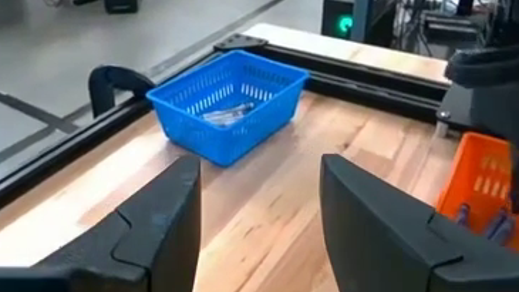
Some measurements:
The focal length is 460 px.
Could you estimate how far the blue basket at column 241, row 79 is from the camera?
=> about 58.6 cm
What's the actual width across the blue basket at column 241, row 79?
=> about 16.8 cm
